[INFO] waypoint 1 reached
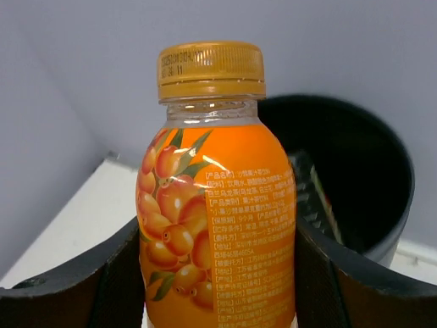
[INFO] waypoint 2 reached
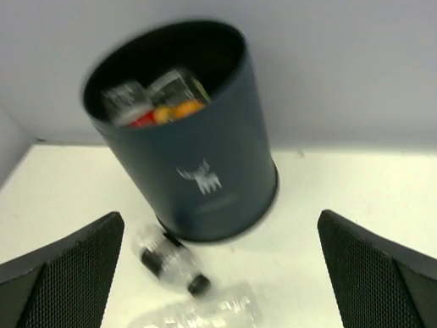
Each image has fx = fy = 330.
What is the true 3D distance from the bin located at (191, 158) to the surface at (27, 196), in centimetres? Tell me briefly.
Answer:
49.9 centimeters or so.
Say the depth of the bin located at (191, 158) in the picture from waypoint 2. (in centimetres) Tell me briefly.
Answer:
The depth is 38.8 centimeters.
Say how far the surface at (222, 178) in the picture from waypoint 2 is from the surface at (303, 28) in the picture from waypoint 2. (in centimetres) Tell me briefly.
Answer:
Approximately 24.2 centimeters.
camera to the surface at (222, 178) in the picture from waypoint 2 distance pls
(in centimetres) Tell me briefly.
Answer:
Close to 42.8 centimeters.
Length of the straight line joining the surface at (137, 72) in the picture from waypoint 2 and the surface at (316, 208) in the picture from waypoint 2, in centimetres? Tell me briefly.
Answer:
approx 34.6 centimeters
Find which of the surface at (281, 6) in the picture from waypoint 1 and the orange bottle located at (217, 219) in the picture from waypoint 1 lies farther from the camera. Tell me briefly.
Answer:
My answer is the surface at (281, 6) in the picture from waypoint 1.
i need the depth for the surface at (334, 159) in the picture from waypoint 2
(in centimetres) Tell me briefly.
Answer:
Its depth is about 58.0 centimeters.
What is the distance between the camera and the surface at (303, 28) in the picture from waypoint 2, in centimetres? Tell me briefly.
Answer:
46.8 centimeters from the camera.
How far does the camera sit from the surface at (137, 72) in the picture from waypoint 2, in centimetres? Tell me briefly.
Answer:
Roughly 49.8 centimeters.
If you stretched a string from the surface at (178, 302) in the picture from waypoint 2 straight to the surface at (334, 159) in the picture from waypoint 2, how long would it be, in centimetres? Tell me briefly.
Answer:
Estimated: 35.0 centimeters.
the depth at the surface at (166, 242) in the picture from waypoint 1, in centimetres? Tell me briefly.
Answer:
I'd estimate 10.3 centimeters.
